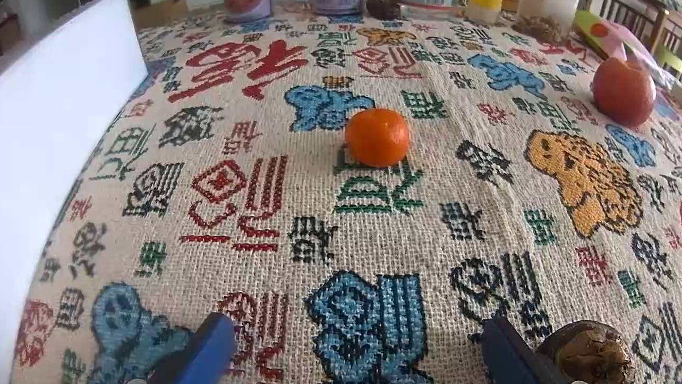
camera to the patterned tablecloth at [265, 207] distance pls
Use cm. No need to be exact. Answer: About 15 cm.
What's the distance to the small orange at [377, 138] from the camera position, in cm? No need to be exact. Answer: Close to 15 cm.
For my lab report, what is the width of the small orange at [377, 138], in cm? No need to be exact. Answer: It measures about 3 cm.
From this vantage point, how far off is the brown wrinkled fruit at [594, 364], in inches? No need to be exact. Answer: Maybe 3 in.
